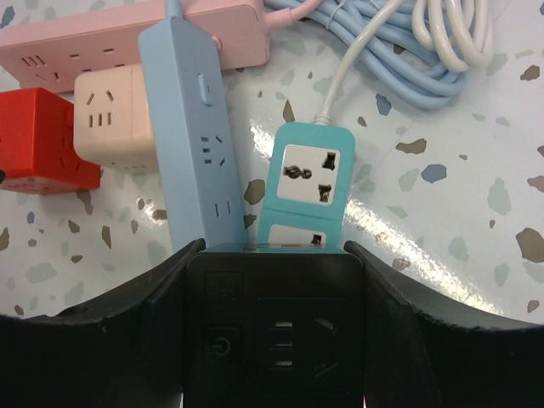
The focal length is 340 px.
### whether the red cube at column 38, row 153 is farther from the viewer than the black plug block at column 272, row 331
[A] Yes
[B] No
A

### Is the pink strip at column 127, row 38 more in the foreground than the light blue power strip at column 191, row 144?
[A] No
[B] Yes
A

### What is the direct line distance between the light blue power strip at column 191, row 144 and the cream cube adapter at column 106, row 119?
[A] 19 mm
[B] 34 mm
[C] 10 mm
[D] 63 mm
D

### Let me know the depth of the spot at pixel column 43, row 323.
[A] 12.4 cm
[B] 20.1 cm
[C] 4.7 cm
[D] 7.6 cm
C

